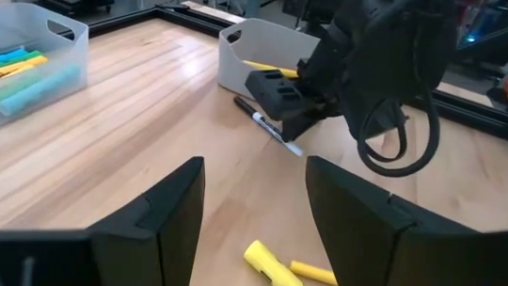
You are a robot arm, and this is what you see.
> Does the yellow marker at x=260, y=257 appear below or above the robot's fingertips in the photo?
Below
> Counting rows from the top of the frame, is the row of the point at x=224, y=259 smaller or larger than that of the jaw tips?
Larger
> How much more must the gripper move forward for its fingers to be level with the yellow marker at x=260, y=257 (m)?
Around 0.098m
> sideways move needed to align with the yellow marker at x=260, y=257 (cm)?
Right 1.4cm
